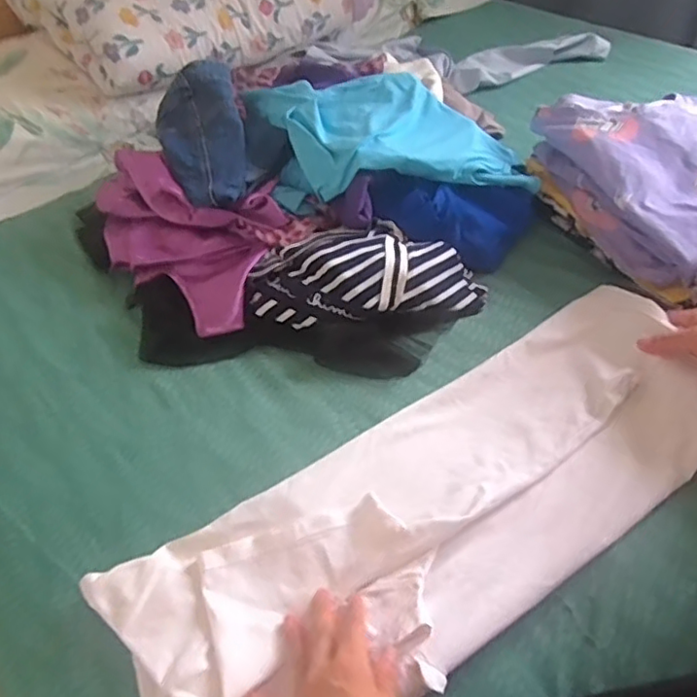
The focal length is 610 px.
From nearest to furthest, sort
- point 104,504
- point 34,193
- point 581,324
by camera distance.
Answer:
point 104,504
point 581,324
point 34,193

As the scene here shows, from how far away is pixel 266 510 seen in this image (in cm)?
54.7

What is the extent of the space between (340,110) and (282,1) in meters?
0.421

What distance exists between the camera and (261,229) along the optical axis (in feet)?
2.390

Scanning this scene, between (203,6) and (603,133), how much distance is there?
69.1cm

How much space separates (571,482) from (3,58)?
1121 mm

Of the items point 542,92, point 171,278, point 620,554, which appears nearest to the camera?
point 620,554

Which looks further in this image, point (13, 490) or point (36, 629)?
point (13, 490)

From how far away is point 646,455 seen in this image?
56.0cm

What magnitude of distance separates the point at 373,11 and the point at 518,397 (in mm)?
943

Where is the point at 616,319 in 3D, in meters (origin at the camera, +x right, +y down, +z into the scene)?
(0.281, -0.031, 0.631)

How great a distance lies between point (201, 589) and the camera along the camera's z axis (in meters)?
0.516

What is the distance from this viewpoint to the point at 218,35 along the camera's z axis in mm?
1004

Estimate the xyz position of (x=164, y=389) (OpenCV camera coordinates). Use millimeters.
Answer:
(-198, 43, 665)

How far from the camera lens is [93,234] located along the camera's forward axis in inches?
33.60

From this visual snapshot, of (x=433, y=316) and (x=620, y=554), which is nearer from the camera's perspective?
(x=620, y=554)

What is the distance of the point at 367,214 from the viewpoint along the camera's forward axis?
71.3cm

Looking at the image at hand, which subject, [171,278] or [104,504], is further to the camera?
[171,278]

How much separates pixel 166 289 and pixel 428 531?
0.425m

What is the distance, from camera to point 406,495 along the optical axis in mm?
567

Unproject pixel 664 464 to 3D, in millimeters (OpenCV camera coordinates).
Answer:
(284, 103, 550)

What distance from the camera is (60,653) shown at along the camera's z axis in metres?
0.516

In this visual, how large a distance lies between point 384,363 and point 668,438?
28.1 centimetres
